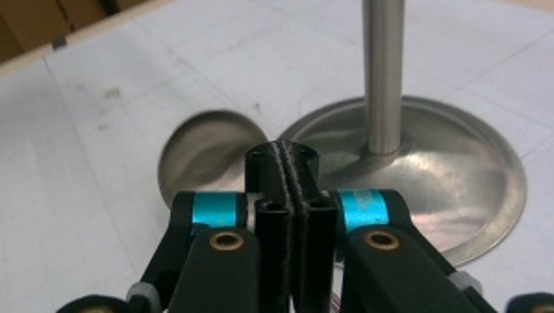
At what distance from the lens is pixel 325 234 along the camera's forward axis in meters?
0.077

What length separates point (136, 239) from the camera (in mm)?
240

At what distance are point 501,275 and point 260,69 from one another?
249 millimetres

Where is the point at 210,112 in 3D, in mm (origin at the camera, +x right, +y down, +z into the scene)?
(-38, -25, 226)

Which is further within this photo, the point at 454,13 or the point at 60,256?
the point at 454,13

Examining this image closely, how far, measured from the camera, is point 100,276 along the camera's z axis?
22.2cm

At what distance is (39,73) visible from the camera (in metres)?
0.450

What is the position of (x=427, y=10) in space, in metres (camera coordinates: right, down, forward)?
(0.141, -0.139, 0.398)

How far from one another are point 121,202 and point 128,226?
0.081 feet

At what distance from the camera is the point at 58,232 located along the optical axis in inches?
10.01

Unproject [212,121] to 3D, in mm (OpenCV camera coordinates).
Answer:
(-37, -20, 227)

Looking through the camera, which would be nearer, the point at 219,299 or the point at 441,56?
the point at 219,299

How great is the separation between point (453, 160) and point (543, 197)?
4.6 centimetres

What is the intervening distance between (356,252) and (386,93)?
0.157 meters

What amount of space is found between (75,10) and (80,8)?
3.2 centimetres

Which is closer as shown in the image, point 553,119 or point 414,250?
point 414,250

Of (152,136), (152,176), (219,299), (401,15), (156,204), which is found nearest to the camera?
(219,299)

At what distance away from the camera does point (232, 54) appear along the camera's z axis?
1.308 ft

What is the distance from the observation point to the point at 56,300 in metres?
0.215

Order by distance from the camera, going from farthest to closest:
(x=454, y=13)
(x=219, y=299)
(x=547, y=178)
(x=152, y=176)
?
(x=454, y=13), (x=152, y=176), (x=547, y=178), (x=219, y=299)

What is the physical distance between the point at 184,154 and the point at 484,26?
28.4cm

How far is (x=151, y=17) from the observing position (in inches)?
20.40

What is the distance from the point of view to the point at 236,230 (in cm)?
6.9
